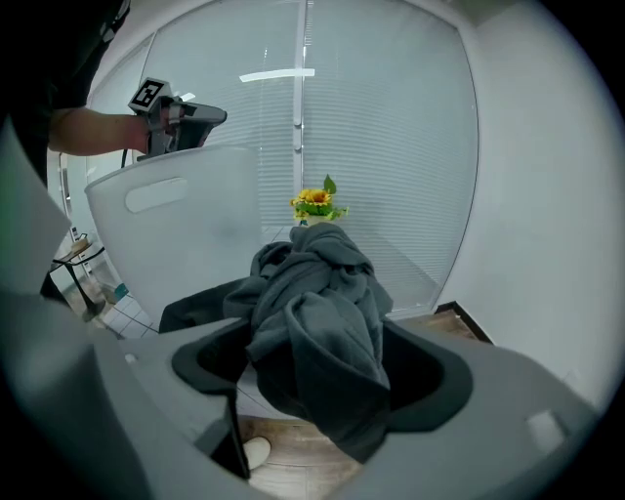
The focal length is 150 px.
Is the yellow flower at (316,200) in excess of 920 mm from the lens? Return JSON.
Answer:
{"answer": false}
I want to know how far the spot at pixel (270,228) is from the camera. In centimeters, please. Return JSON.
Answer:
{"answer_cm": 67.3}
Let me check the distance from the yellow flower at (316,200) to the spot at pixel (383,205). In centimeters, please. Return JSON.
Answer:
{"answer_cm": 39.0}
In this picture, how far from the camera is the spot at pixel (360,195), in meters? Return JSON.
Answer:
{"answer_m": 0.668}
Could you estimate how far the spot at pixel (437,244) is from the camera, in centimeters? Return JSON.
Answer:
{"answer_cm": 78.4}
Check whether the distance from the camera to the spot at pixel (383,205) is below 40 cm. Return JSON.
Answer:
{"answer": false}
